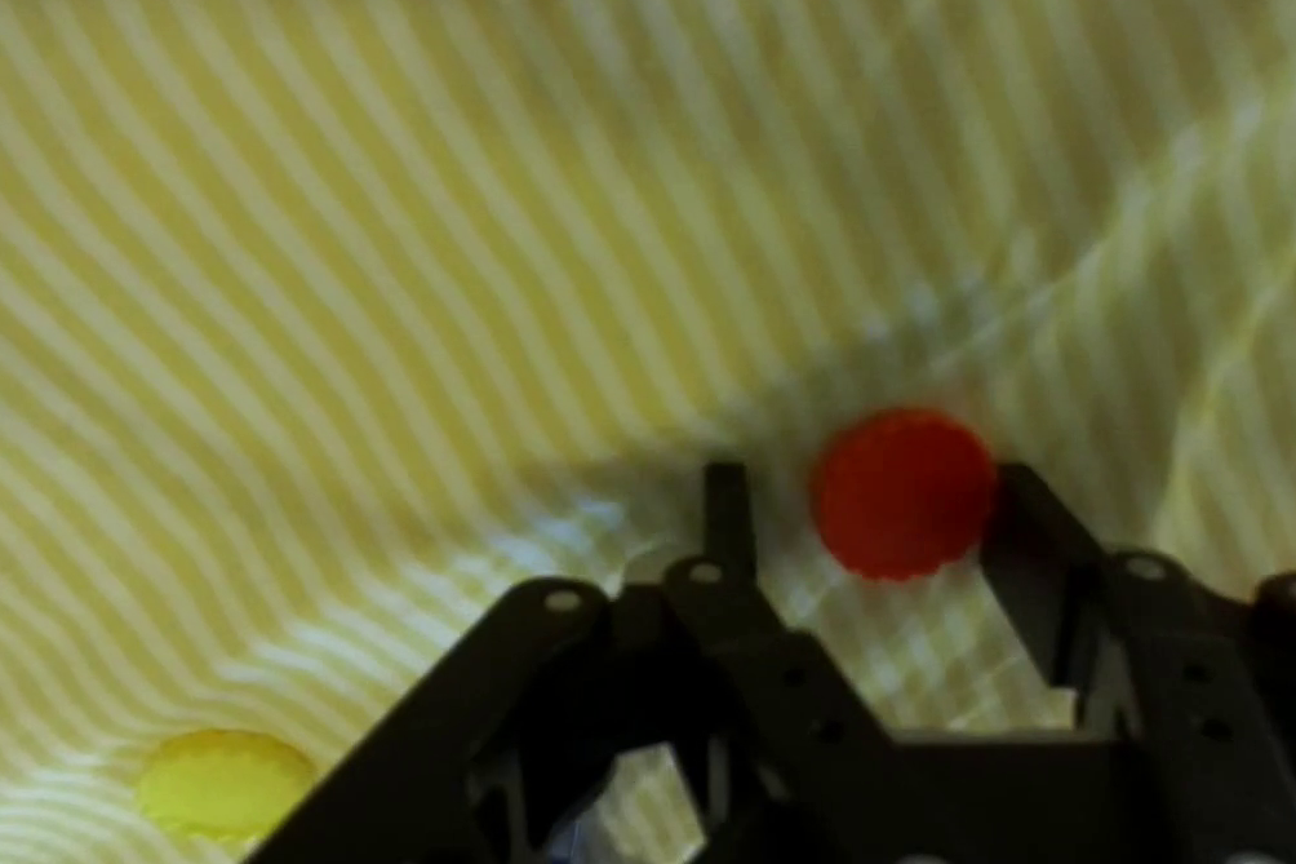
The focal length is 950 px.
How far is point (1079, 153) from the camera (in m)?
0.131
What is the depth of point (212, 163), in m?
0.136
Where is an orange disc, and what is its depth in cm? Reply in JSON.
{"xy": [906, 472], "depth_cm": 15.6}
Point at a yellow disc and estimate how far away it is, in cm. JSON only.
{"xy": [223, 778], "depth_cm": 18.7}
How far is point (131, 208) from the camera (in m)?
0.139
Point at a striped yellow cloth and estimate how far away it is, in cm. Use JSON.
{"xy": [402, 233], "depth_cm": 14.0}
